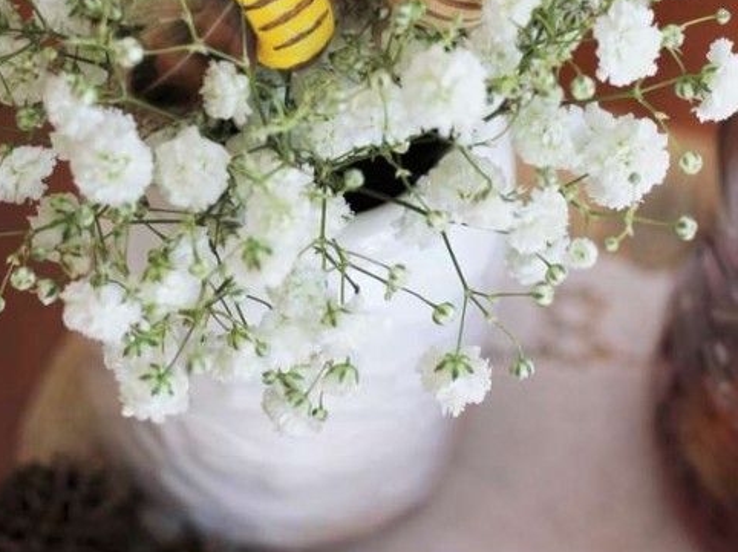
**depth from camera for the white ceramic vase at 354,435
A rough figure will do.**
51 centimetres

